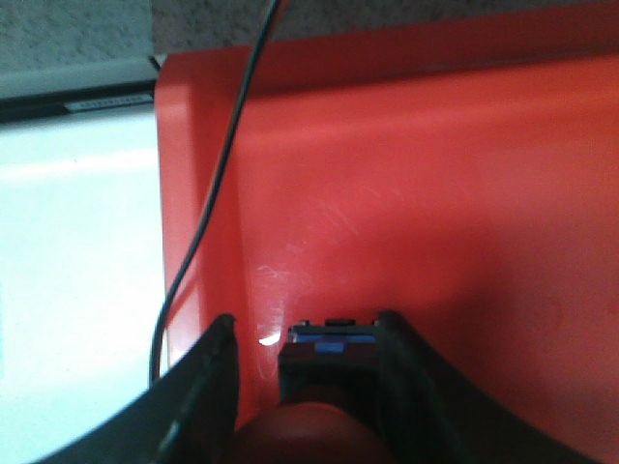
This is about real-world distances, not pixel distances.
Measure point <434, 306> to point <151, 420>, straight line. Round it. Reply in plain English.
About 0.14 meters apart.
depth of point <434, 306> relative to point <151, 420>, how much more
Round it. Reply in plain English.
By about 0.12 meters.
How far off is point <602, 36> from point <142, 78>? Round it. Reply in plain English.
Roughly 0.19 meters in a straight line.
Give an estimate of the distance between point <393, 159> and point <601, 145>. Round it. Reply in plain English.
Roughly 0.09 meters.
